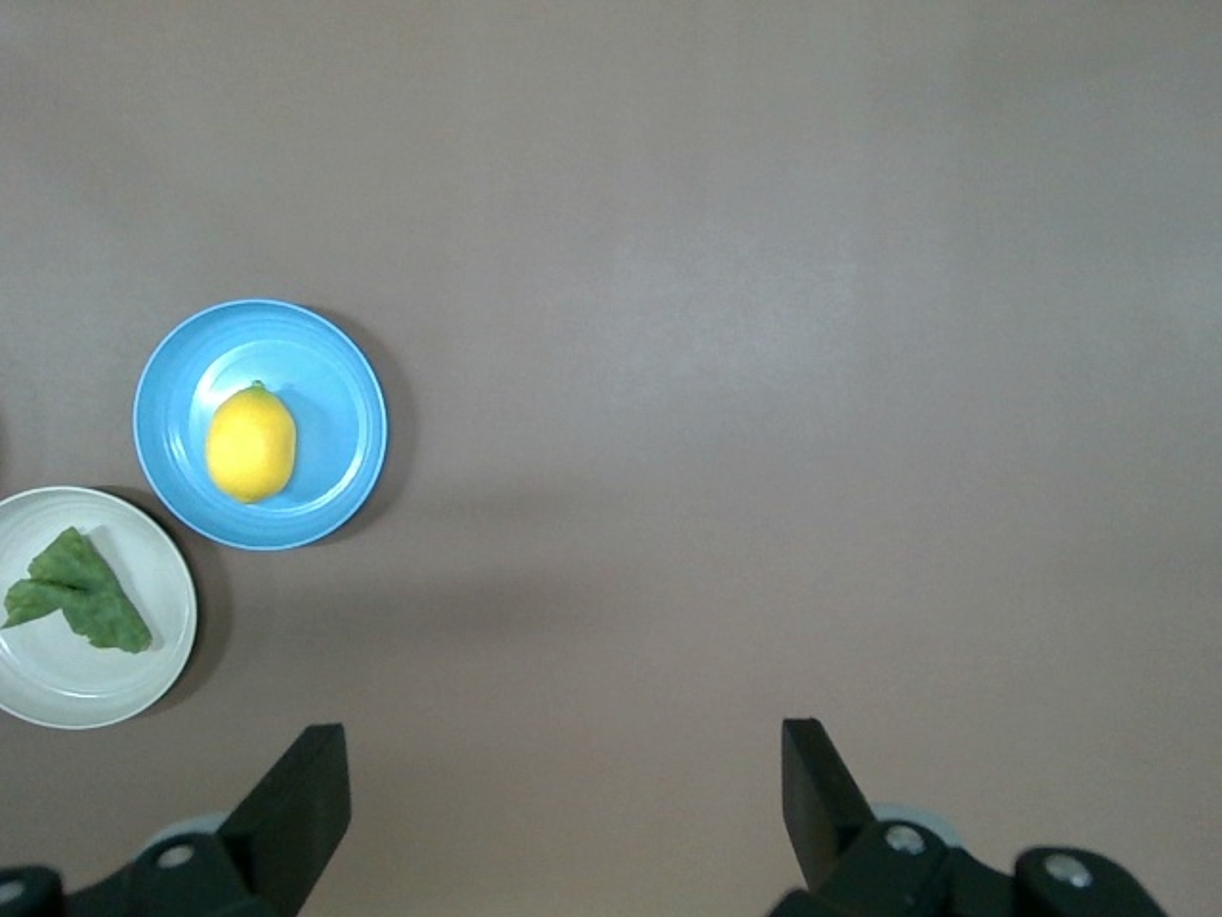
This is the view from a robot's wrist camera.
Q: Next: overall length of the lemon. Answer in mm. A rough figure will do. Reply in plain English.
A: 87 mm, roughly.
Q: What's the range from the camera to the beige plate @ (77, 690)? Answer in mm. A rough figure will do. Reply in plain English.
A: I'd say 604 mm.
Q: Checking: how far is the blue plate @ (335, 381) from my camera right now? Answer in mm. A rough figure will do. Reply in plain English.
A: 594 mm from the camera.
